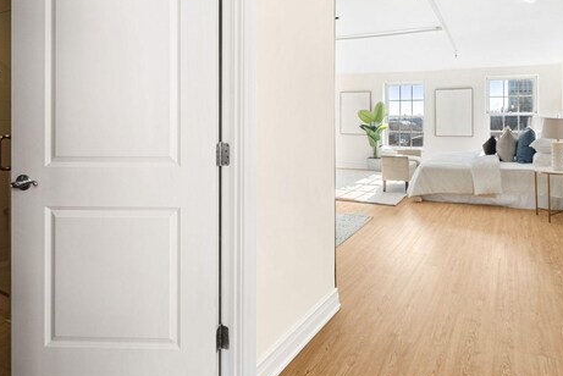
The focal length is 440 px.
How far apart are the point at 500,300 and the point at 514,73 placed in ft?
25.5

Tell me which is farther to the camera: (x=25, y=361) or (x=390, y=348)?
(x=390, y=348)

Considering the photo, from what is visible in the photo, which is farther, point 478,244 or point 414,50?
point 414,50

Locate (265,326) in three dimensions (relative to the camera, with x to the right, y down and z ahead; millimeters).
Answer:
(-64, 594, 1920)

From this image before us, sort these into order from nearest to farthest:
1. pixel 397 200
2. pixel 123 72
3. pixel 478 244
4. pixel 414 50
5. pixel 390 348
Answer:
pixel 123 72 → pixel 390 348 → pixel 478 244 → pixel 397 200 → pixel 414 50

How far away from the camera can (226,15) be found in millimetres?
1659

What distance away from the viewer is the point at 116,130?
67.4 inches

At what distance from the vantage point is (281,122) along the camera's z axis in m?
1.99

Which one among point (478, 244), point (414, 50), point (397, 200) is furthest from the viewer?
point (414, 50)

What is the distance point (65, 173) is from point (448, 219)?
4.44 meters

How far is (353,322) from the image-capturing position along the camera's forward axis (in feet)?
8.21

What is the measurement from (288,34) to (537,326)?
2.06 m

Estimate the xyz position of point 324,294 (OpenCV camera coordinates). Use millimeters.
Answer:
(251, 614, 2538)

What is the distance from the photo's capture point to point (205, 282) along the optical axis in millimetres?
1743

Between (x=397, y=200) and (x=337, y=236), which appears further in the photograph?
(x=397, y=200)

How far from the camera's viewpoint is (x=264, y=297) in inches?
74.5

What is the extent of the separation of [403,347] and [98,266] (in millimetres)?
1472

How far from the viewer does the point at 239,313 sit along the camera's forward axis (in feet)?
5.73

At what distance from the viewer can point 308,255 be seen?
233cm

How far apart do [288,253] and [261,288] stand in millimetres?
290

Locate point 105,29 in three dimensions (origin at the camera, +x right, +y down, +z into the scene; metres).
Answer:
(-0.67, -0.61, 1.69)

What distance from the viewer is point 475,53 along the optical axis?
7.52 meters

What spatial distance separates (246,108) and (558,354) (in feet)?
6.16
